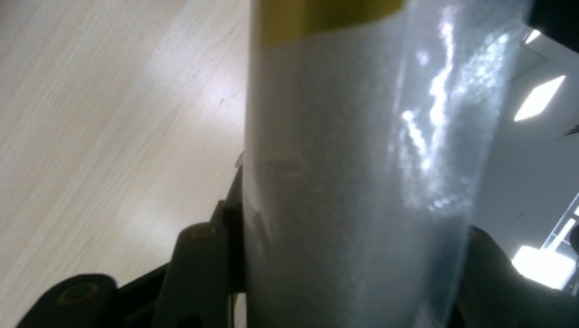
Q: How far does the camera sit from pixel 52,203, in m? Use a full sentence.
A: From the lens, pixel 52,203 is about 0.218m away.
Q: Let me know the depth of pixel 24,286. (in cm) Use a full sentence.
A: In camera coordinates, pixel 24,286 has a depth of 24.6cm.
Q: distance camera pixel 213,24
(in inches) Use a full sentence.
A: Seen from the camera, pixel 213,24 lies at a depth of 10.2in.
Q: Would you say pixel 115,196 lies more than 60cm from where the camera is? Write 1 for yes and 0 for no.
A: 0
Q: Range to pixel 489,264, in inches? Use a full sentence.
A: Along the camera's viewing axis, pixel 489,264 is 2.6in out.
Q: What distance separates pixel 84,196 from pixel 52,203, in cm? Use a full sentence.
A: Between pixel 84,196 and pixel 52,203, the distance is 2.7cm.
